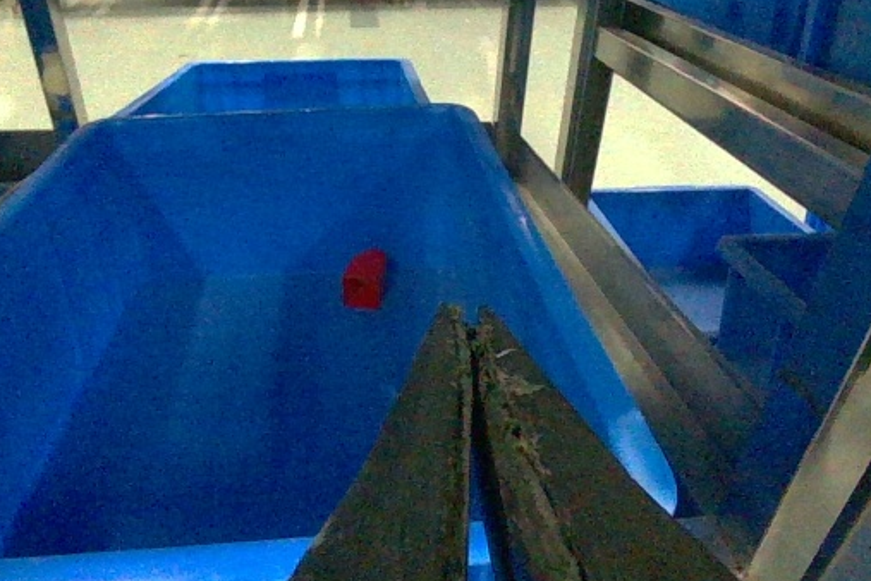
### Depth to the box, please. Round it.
18 inches

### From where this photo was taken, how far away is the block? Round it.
24 inches

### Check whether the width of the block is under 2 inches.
yes

